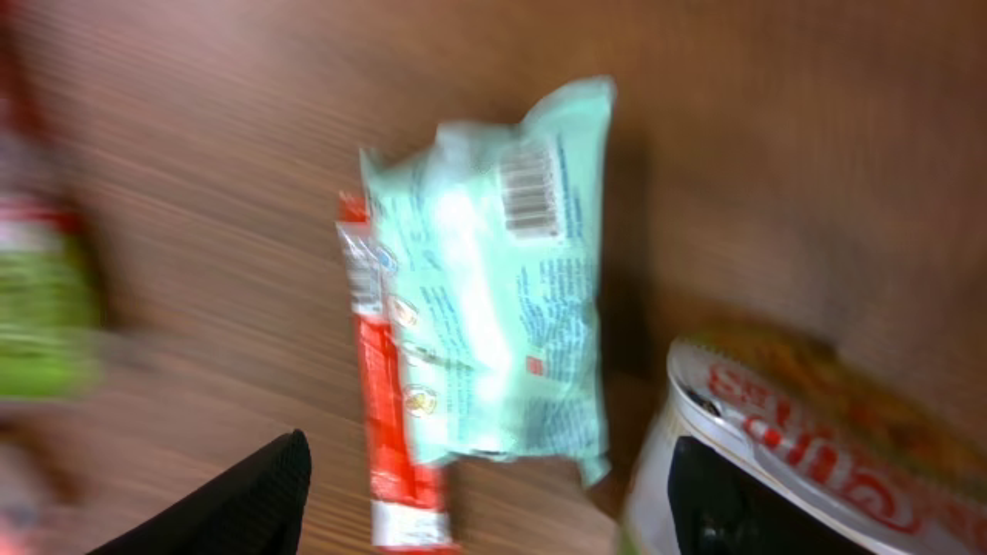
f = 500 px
How far does the camera sit from the packet located at (406, 483), in m? Format: JSON
Answer:
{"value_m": 0.20}
